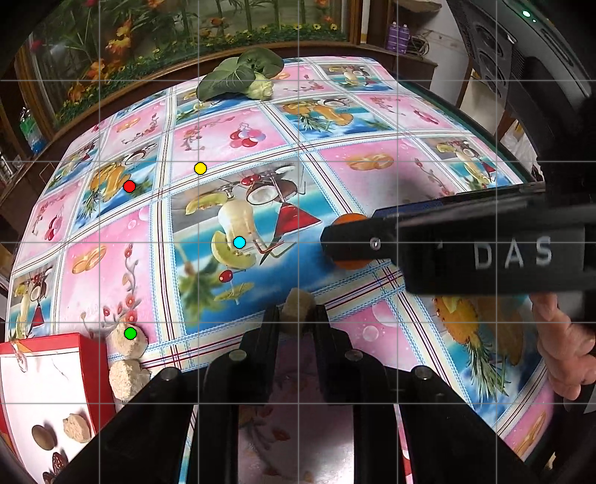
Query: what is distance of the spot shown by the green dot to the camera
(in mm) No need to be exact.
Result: ~109 millimetres
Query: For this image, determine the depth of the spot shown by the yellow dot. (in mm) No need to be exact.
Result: ~200 millimetres
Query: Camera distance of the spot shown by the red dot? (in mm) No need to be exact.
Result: ~195 millimetres
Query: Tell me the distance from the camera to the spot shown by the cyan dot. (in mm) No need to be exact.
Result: ~155 millimetres
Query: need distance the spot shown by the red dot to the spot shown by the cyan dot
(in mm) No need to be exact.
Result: ~160 millimetres
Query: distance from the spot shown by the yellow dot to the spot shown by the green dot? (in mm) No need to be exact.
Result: ~161 millimetres
